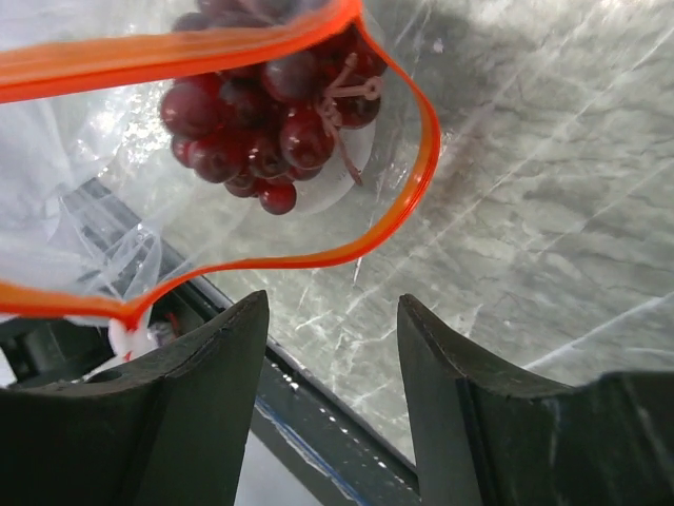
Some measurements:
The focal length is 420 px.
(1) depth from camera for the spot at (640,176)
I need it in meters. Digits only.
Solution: 0.152
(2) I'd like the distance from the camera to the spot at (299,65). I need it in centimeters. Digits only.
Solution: 14.4
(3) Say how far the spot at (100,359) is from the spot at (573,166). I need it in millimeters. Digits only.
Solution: 422
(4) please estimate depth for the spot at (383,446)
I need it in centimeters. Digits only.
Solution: 31.0
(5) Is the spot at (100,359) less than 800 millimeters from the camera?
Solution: yep
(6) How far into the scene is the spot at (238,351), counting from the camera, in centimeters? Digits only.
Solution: 11.1
